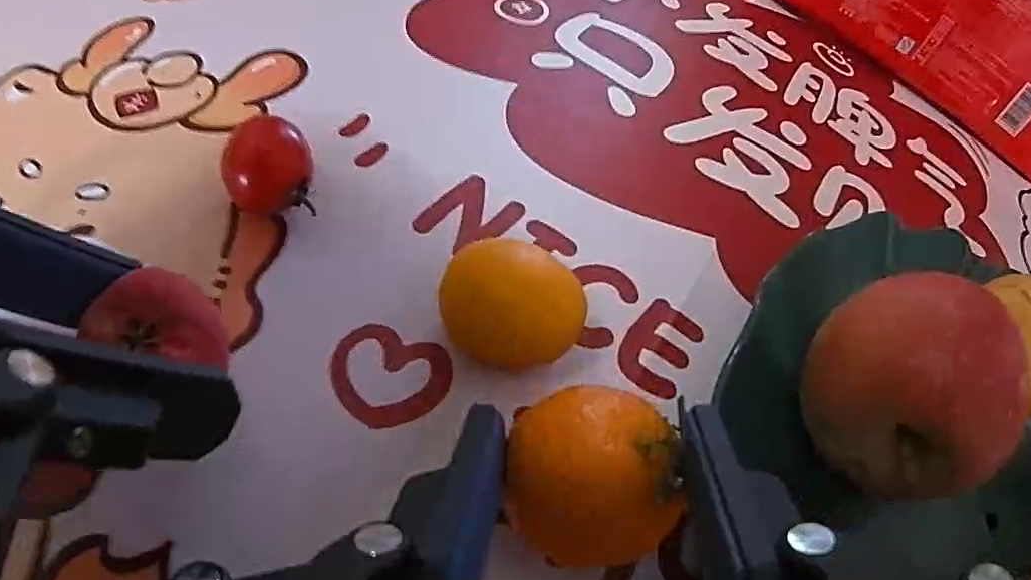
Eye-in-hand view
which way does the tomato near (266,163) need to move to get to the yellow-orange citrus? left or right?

right

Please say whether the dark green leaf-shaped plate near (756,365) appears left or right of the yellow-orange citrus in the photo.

right

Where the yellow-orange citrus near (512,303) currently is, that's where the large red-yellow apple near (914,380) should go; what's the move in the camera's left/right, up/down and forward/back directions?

left: 94 mm; up: 19 mm; forward: 11 mm

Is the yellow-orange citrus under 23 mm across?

no

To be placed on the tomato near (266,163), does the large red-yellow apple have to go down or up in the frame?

up

